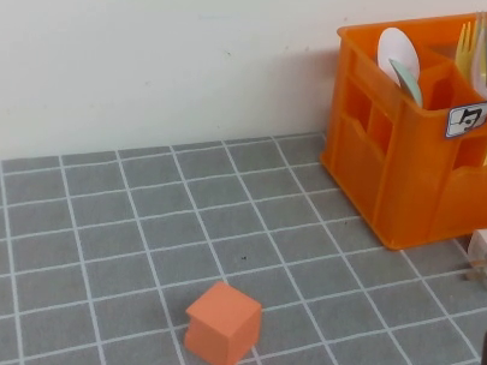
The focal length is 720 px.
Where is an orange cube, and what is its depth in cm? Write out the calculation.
Pixel: (226, 317)
Edge pixels: (201, 357), (242, 293)
Span in the image = √((242 − 201)² + (357 − 293)²) = 76 px
Real span ≈ 5.0 cm
Distance = focal length × real span / span in the image = 720 × 5.0 / 76 = 47.4 cm
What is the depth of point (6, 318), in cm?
50.4
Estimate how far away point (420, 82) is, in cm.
56.7
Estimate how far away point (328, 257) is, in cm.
58.1
